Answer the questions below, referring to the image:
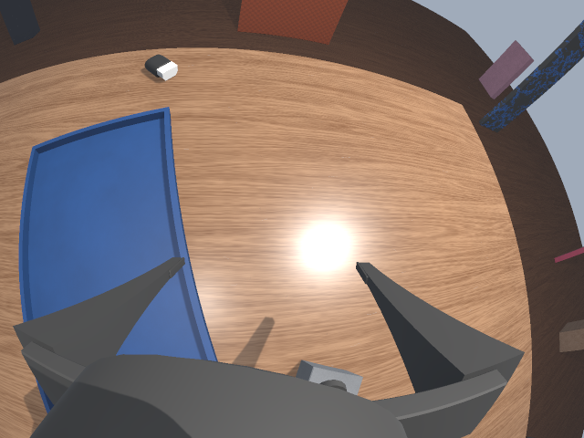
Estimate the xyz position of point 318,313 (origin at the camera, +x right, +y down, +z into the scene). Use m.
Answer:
(0.022, 0.080, 0.205)

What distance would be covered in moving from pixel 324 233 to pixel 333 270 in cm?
3.5

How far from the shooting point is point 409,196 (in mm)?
276

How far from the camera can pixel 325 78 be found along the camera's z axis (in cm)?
31.8

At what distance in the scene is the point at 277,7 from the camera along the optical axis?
1165mm

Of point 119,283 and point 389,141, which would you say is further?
point 389,141

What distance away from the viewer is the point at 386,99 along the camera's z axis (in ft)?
1.105

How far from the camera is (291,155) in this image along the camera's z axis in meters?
0.255

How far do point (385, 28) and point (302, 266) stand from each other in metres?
2.696

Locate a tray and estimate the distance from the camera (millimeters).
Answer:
[109, 231], 181 millimeters

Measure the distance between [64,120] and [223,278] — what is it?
27.4cm

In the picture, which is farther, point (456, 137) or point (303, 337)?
point (456, 137)

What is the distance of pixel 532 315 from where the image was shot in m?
1.110

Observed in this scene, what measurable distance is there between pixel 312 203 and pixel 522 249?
1928 millimetres

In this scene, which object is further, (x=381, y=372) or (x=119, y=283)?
(x=381, y=372)

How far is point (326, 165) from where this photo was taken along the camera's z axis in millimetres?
261

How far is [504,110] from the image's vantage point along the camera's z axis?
146.1cm

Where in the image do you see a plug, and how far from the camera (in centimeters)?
(161, 67), 24.2 centimeters

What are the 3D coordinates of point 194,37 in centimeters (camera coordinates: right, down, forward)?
(-59.1, -110.1, 120.1)
